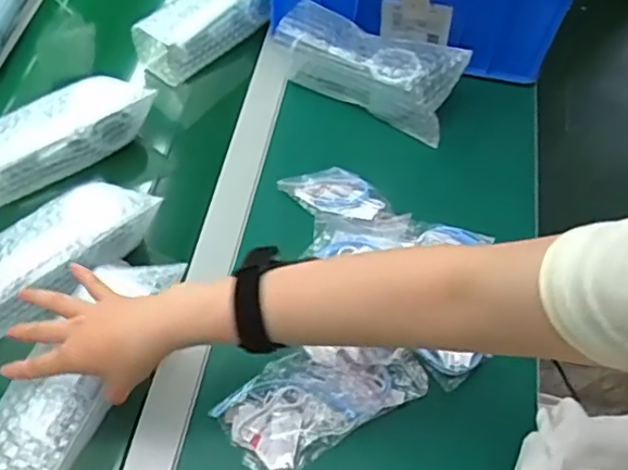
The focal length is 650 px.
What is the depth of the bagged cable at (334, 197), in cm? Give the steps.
Edges: (277, 187), (383, 197)
Real size ≈ 11.1 cm
Size in the image = sqrt((383 - 277)^2 + (197 - 187)^2) = 106 px
Depth = focal length * real size / size in the image = 650 * 11.1 / 106 = 68.1 cm
